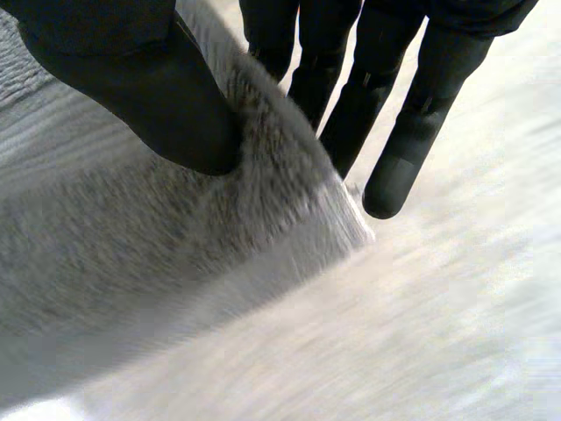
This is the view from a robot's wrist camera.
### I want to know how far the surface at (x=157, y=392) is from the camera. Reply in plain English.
From the lens, the surface at (x=157, y=392) is about 493 mm away.

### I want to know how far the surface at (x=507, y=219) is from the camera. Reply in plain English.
From the lens, the surface at (x=507, y=219) is about 537 mm away.

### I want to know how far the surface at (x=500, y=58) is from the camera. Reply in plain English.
From the lens, the surface at (x=500, y=58) is about 549 mm away.

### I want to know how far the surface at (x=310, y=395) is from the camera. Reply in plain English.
From the lens, the surface at (x=310, y=395) is about 505 mm away.

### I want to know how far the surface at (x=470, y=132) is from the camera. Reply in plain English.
From the lens, the surface at (x=470, y=132) is about 544 mm away.

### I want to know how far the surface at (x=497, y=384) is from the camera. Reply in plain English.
From the lens, the surface at (x=497, y=384) is about 521 mm away.

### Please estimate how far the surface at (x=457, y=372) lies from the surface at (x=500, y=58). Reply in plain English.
From the surface at (x=457, y=372) to the surface at (x=500, y=58) it is 498 mm.

